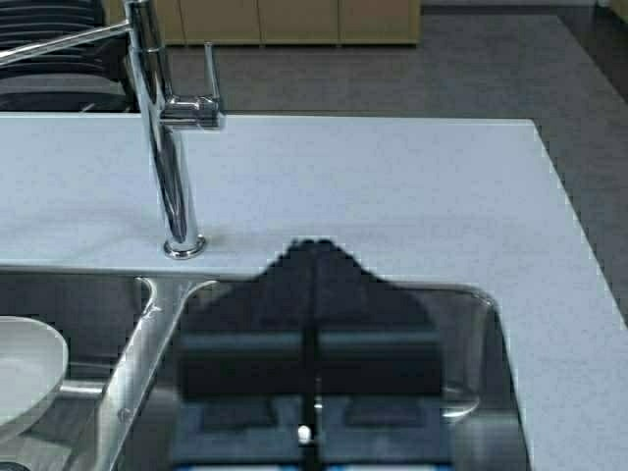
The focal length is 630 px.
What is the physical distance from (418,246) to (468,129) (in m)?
0.379

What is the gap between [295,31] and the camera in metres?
4.174

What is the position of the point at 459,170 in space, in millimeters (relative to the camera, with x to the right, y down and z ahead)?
(183, -78, 979)

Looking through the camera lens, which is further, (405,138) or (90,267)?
(405,138)

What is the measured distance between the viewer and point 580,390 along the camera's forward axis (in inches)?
23.88

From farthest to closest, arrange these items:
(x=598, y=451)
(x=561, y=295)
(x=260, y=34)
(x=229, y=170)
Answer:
(x=260, y=34)
(x=229, y=170)
(x=561, y=295)
(x=598, y=451)

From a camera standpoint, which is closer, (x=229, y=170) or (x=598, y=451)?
(x=598, y=451)

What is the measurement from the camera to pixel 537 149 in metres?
1.027

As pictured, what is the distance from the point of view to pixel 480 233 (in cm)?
83.0

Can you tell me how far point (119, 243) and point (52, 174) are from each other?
269 millimetres

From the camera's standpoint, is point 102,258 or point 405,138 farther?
point 405,138

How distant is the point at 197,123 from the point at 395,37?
3603 millimetres

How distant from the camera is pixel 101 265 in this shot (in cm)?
78.0

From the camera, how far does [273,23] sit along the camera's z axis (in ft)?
13.565

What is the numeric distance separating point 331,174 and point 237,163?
15.6 centimetres

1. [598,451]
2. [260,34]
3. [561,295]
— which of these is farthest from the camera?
[260,34]

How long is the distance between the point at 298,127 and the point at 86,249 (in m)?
0.462

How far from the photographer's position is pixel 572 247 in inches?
31.45

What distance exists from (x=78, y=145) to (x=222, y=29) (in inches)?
130.21

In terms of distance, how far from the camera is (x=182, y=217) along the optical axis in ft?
2.601

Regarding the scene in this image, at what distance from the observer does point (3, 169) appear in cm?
101.7

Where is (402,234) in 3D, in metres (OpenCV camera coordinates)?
(0.080, 0.018, 0.829)

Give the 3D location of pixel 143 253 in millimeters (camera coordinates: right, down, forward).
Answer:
(-250, 42, 796)
